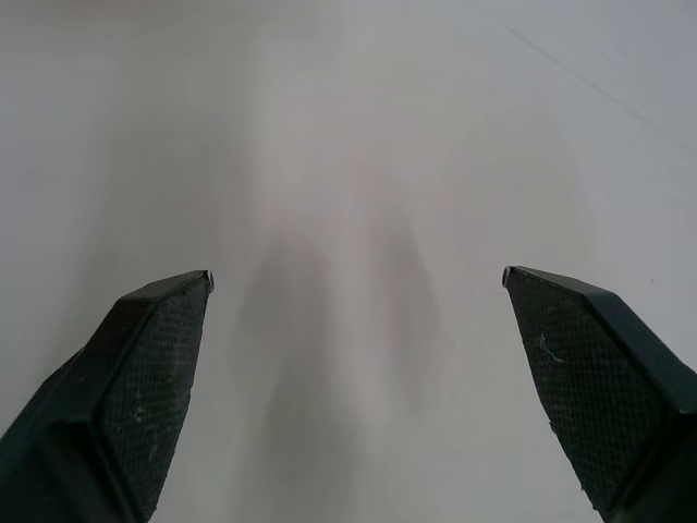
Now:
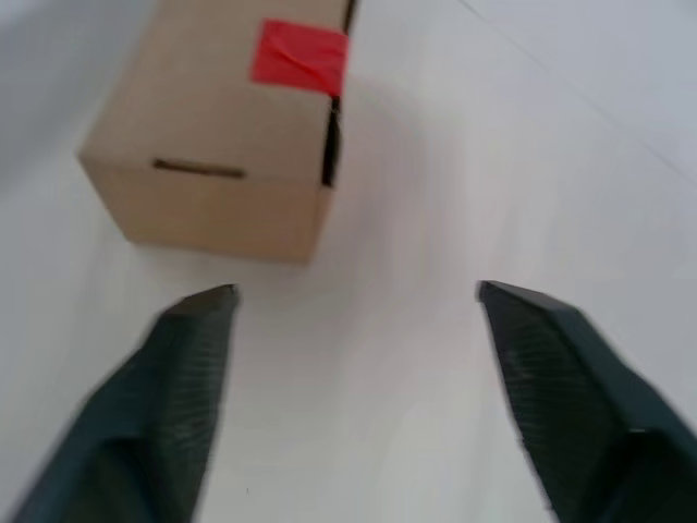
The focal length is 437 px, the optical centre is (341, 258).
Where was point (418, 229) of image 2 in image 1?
[237, 119]
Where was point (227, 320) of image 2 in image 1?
on the gripper
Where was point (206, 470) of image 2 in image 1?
on the gripper
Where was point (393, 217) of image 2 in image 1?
[203, 106]
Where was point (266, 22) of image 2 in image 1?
out of view
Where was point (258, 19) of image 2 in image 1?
out of view
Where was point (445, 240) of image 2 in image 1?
[274, 130]
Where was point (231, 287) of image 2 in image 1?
on the gripper
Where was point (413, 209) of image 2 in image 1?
[231, 99]
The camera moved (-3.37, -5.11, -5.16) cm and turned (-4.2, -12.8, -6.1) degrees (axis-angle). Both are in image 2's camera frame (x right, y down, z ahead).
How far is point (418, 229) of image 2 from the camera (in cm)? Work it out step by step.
In image 1: (237, 119)
Lens distortion: small
Corrected for the turn = (237, 119) rotated by (4.2, 12.8, 6.1) degrees = (352, 81)
Parallax in y = 81 - 229 = -148 px
Pixels from centre = 81 - 258 = -177 px
Depth = (focal length · move down - pixels from centre · move ahead) / parallax = (437 · (-5.11) - (-177) · (-5.16)) / (-148) = (-2233.07 - 913.32) / (-148) = -3146.39 / (-148) = 21.3 cm
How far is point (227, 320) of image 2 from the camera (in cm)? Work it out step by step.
In image 1: it moves with the camera, so can't triangulate
Estimated depth ≈ 9.0 cm
